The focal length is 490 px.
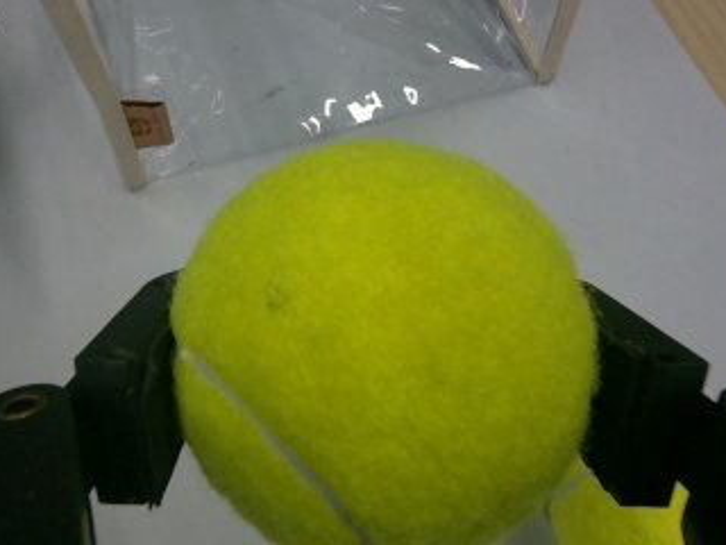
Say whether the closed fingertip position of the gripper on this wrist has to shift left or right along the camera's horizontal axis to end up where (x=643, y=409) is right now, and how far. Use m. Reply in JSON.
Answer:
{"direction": "right", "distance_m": 0.040}

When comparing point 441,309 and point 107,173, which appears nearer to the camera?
point 441,309

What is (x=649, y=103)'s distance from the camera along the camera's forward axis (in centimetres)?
30.7

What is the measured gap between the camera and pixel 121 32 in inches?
10.79

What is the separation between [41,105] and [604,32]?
13.30 inches

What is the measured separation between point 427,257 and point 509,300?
0.012 meters

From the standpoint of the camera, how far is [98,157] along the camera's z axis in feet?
0.811

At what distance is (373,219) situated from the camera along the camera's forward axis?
2.58 inches

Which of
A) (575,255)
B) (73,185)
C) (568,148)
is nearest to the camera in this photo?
(73,185)

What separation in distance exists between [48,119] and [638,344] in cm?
28.7

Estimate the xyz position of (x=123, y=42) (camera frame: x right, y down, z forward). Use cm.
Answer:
(-13.8, -13.3, 27.2)

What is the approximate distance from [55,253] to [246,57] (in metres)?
0.150

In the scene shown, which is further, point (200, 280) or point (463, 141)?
point (463, 141)

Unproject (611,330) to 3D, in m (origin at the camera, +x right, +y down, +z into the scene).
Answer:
(0.038, 0.009, 0.080)

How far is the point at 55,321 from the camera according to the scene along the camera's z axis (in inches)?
8.58

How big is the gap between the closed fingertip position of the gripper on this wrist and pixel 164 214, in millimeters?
168

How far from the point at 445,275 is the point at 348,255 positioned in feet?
0.041

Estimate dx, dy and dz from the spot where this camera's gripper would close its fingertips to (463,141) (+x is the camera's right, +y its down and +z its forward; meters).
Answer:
(0.056, -0.079, 0.167)

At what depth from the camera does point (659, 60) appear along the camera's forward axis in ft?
1.049

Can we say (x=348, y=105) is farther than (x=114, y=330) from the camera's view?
Yes

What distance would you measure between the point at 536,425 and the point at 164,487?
0.054m

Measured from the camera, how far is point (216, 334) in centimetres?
6.5

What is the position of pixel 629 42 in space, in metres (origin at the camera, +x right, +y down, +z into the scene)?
(0.166, -0.145, 0.322)

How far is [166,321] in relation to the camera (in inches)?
3.00

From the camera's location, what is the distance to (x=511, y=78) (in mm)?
300

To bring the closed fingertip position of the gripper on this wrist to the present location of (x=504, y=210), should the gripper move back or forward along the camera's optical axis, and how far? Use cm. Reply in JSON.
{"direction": "back", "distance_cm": 4.2}

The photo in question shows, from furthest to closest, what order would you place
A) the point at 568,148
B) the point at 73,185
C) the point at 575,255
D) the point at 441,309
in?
the point at 568,148, the point at 575,255, the point at 73,185, the point at 441,309
